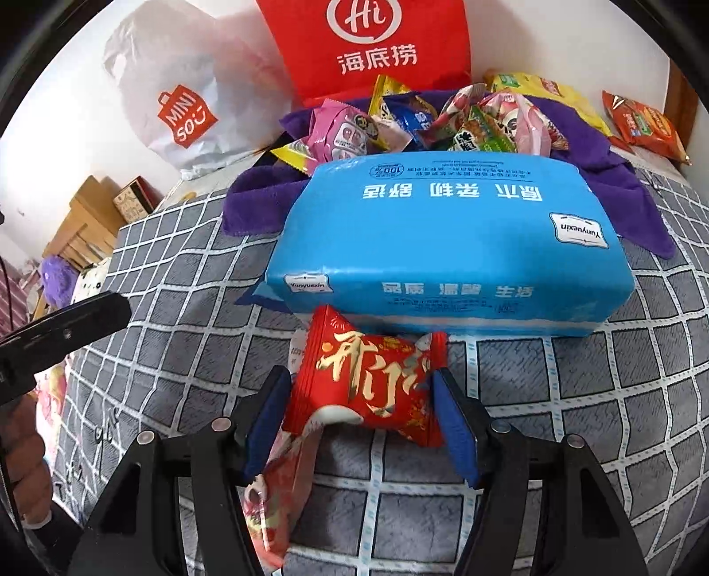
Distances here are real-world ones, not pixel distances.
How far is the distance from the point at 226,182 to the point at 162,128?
0.178 m

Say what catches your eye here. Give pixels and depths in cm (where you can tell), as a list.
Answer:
- orange packet [647,124]
- grey checked cloth [177,346]: 17.0 cm
- red snack [372,381]: 9.7 cm
- red paper bag [368,44]
- yellow packet [545,89]
- white plastic bag [177,89]

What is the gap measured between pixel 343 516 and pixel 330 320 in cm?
9.1

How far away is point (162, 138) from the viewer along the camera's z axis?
288mm

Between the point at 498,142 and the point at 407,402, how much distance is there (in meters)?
0.167

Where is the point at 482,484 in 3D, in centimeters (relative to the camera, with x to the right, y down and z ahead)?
(3.4, 5.0, 5.7)

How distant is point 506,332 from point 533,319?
0.019m

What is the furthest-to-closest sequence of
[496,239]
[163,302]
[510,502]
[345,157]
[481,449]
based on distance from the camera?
[163,302]
[345,157]
[496,239]
[481,449]
[510,502]

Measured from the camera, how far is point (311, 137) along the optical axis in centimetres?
18.3

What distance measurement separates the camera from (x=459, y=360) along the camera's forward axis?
12.4 centimetres

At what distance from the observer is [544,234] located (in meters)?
0.083

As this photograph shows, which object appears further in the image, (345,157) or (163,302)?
(163,302)

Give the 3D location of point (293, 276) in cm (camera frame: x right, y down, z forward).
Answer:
(-2.6, -1.0, 10.4)

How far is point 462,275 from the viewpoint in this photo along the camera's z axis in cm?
8.7

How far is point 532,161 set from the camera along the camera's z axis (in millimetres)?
104

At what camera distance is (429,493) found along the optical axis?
94mm

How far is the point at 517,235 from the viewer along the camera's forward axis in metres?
0.085

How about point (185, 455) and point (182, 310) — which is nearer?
point (185, 455)
